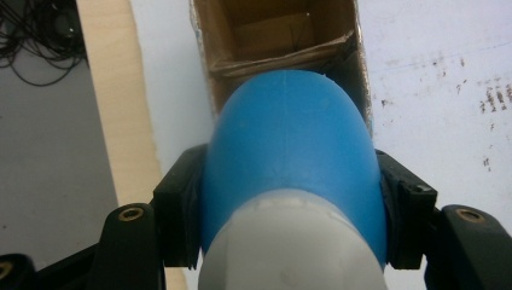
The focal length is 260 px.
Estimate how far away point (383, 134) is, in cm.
33.1
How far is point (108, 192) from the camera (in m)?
1.07
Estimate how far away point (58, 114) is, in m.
1.08
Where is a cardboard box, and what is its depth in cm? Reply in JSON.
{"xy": [260, 35], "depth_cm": 33.1}
